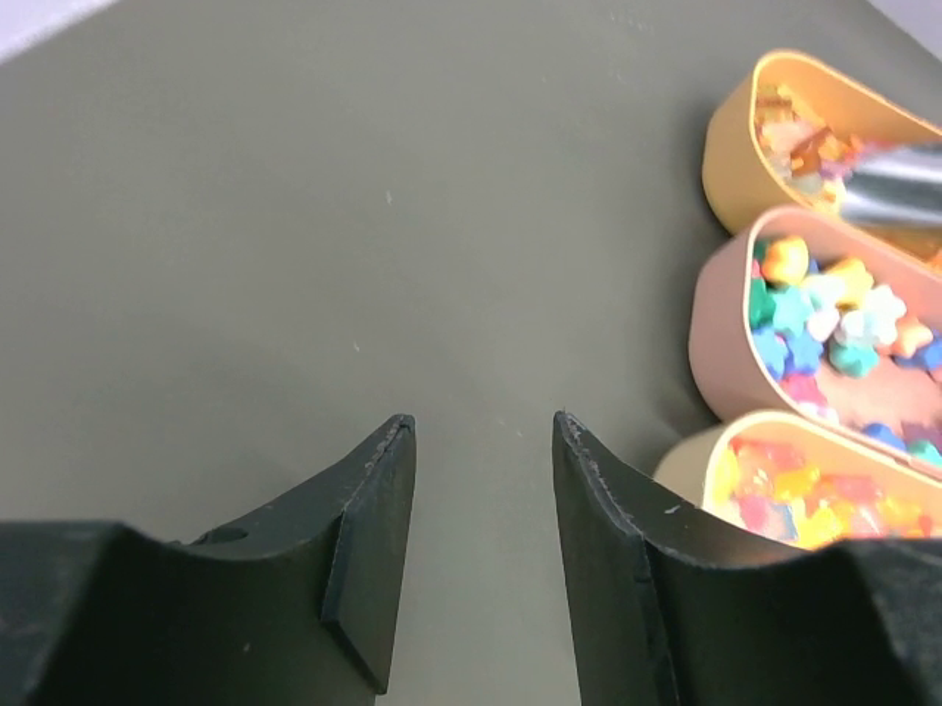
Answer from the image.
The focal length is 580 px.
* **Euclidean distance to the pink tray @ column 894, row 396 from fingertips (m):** 0.25
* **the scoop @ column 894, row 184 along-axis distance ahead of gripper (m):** 0.18
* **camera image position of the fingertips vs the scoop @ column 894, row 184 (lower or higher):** lower
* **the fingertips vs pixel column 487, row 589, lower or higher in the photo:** higher
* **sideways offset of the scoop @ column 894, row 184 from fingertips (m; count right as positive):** +0.22
